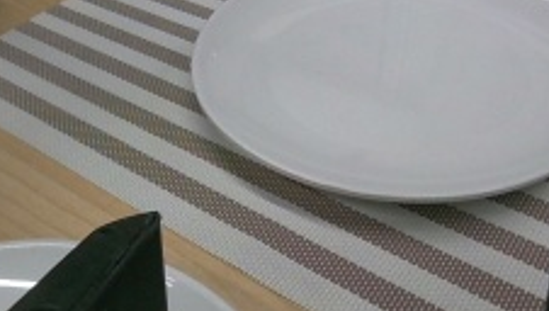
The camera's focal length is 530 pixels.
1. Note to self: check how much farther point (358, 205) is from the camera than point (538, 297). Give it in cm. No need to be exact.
4
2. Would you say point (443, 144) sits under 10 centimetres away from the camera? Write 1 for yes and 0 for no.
0
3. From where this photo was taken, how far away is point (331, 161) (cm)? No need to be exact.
22
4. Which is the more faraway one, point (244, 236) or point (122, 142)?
point (122, 142)
